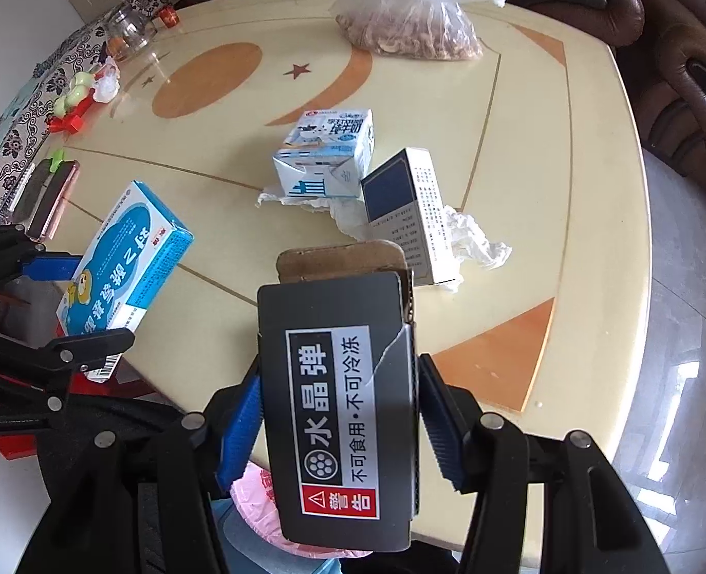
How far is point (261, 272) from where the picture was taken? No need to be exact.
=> Approximately 26 cm.
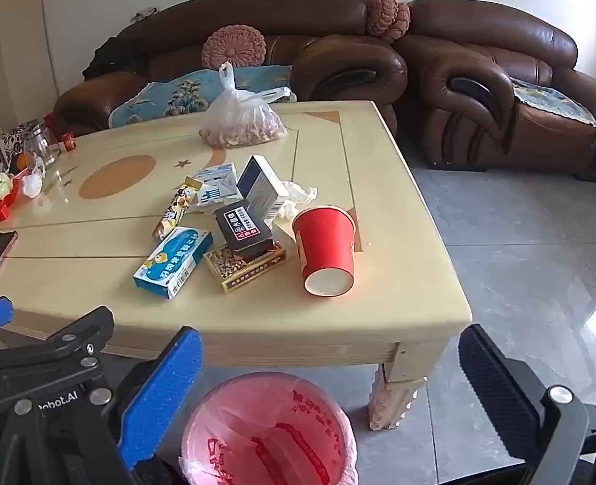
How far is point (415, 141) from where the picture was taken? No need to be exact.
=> Approximately 144 cm.
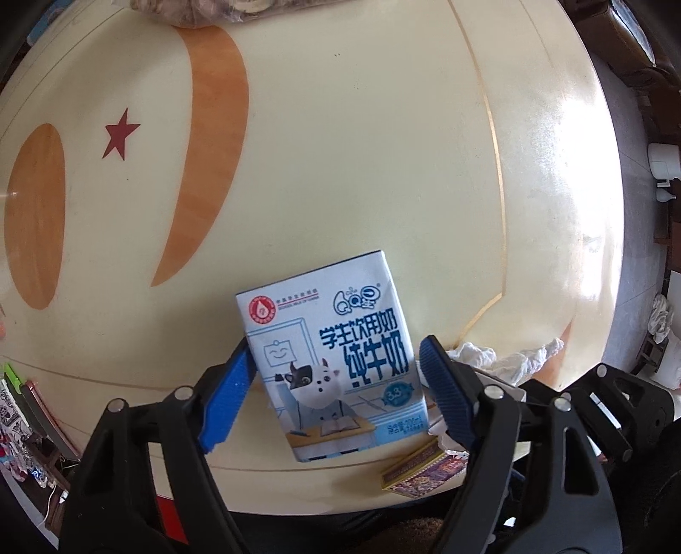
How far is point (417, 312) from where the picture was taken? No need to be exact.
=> Approximately 15 cm.
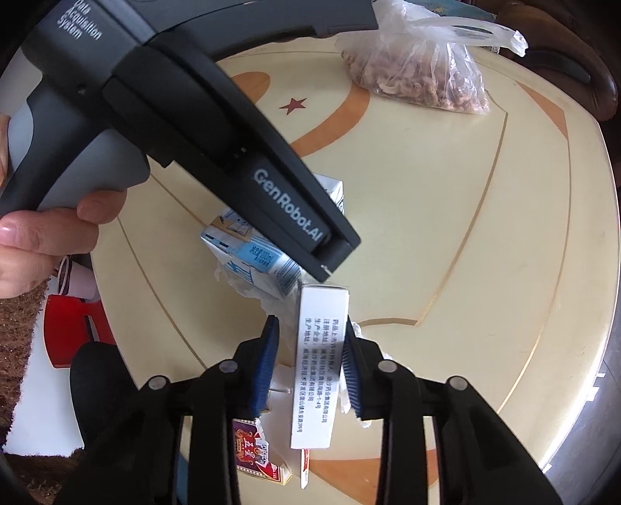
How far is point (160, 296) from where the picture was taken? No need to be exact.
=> Approximately 23 cm.
